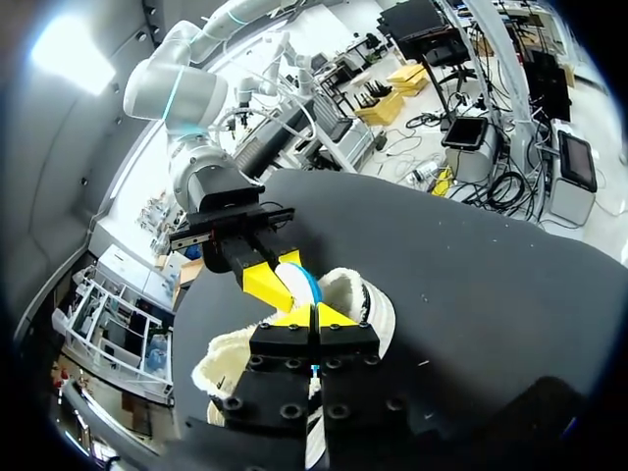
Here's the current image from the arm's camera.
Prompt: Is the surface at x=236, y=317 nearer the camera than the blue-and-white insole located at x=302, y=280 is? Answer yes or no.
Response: no

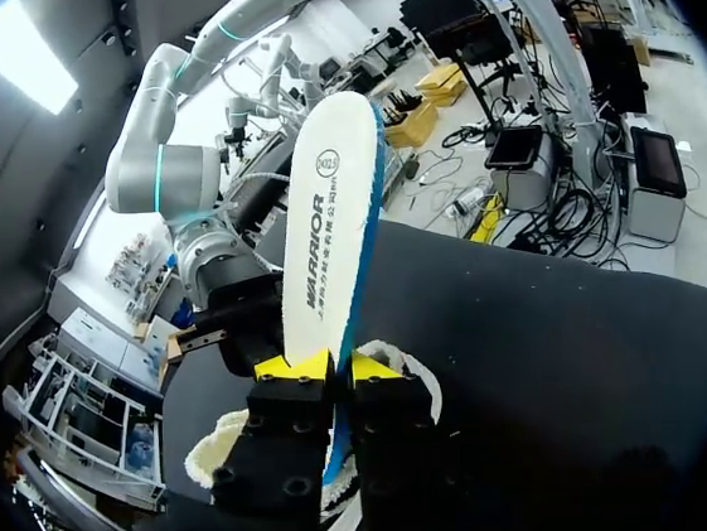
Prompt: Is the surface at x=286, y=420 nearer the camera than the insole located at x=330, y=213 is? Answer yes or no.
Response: yes

